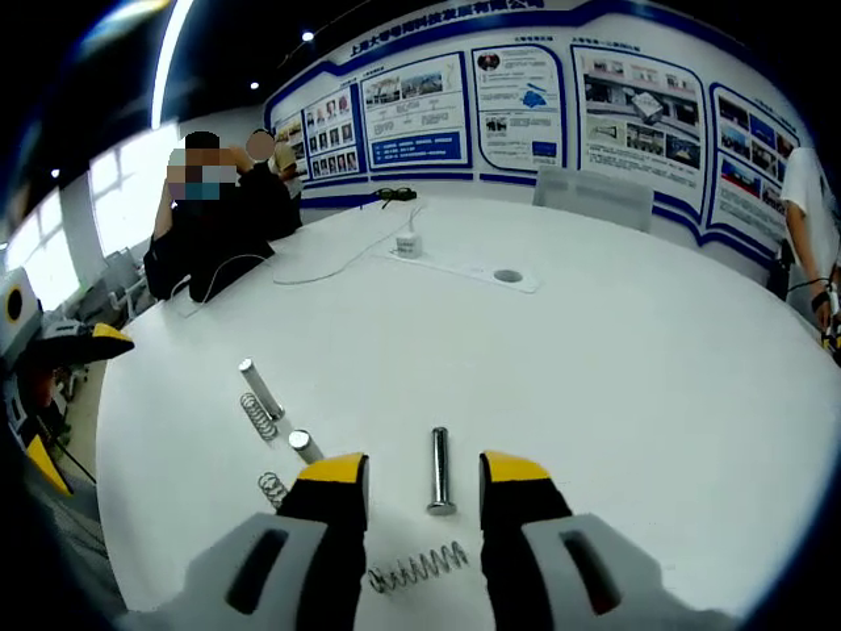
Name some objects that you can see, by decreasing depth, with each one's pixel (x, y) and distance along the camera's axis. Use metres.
1. black glasses: [402, 193], 0.928 m
2. gray chair: [624, 203], 0.647 m
3. metal coil spring: [262, 421], 0.188 m
4. silver metal pin: [247, 367], 0.166 m
5. metal coil spring: [270, 483], 0.146 m
6. silver metal pin: [440, 505], 0.127 m
7. silver metal pin: [301, 442], 0.118 m

